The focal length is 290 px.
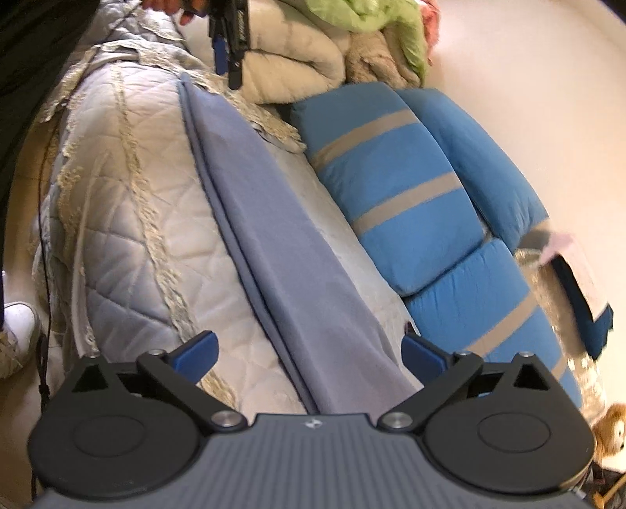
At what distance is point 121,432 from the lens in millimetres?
44

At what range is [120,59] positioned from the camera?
26.6cm

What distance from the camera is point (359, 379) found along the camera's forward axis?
229mm

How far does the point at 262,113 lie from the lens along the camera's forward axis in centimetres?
57.1

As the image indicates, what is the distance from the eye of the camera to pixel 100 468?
0.033 m

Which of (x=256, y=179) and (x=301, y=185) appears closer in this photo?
(x=256, y=179)

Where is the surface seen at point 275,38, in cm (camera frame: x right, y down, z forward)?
(-7.7, -49.0, 48.3)

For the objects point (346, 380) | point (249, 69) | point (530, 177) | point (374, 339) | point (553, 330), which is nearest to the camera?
point (346, 380)

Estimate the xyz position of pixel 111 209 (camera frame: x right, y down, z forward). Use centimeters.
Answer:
(-14.9, -4.2, 17.6)

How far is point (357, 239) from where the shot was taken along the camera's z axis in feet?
2.197

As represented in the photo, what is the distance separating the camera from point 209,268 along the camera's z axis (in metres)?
0.193

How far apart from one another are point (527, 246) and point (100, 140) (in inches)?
40.94

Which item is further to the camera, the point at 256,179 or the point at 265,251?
the point at 256,179

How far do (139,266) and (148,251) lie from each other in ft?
0.039

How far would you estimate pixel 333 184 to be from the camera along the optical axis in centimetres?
69.4

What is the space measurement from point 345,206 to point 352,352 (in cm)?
49.8

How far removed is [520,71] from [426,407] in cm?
141.4

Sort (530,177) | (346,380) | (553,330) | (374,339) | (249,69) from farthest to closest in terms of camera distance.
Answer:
1. (530,177)
2. (553,330)
3. (249,69)
4. (374,339)
5. (346,380)

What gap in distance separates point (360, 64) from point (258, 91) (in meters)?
0.345

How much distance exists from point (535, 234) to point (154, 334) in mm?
1085

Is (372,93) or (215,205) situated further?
(372,93)

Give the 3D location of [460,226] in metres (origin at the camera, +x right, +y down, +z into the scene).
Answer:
(0.369, -0.097, 0.647)

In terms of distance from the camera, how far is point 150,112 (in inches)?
9.80
